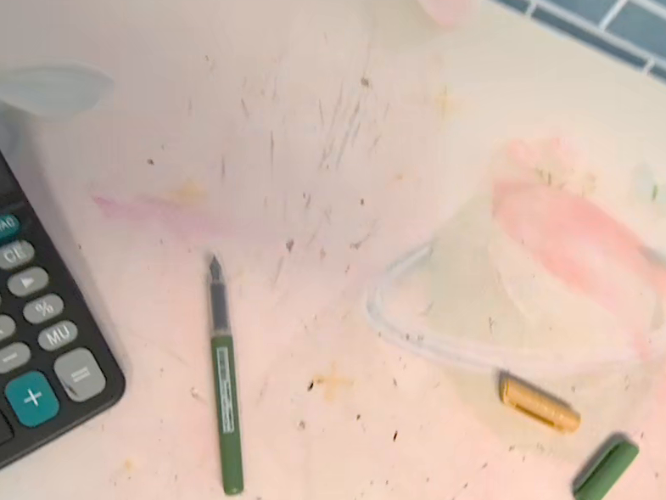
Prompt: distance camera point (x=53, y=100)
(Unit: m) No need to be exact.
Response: In this image, the depth of point (x=53, y=100) is roughly 0.37 metres.

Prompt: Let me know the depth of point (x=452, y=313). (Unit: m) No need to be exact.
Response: Relative to the camera, point (x=452, y=313) sits at a depth of 0.37 metres.

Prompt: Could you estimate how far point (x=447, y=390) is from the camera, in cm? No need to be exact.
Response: In this image, the depth of point (x=447, y=390) is roughly 35 centimetres.

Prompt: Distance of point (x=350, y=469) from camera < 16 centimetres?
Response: No.

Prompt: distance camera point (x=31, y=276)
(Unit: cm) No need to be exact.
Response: Relative to the camera, point (x=31, y=276) sits at a depth of 31 centimetres.

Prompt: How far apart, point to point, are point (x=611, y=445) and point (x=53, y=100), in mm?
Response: The real-world distance between point (x=611, y=445) and point (x=53, y=100) is approximately 403 millimetres.

